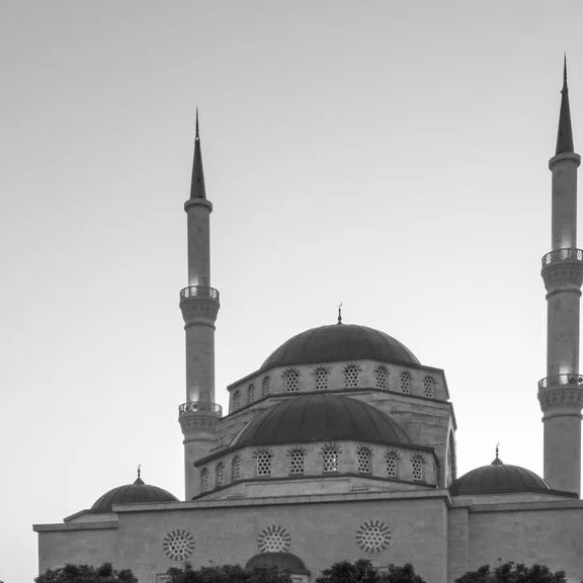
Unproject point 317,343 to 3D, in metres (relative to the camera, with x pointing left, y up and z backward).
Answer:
(-1.17, -2.38, -56.46)

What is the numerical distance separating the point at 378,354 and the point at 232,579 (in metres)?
22.0

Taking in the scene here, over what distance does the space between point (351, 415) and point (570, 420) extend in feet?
33.9

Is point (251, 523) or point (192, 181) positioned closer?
point (251, 523)

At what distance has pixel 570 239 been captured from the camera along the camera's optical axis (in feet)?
183

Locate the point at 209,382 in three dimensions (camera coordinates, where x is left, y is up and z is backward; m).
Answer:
(3.88, -4.27, -58.10)

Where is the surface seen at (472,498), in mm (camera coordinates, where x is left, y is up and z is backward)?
(-7410, -8500, -50860)

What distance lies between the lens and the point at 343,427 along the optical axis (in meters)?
48.9

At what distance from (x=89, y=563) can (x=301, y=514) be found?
11.1m

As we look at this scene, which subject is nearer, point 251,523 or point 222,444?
point 251,523

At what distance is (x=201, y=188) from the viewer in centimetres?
6137

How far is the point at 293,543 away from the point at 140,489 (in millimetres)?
14814

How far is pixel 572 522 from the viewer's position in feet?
159

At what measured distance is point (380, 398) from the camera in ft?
178

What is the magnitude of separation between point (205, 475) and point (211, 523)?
476cm

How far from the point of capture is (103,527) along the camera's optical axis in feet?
175

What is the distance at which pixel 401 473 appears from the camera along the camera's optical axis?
4956 centimetres

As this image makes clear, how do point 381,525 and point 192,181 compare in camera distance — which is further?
point 192,181

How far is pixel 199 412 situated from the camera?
57.4 meters

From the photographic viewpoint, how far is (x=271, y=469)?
4924 cm

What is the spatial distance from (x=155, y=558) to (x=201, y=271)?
15537mm
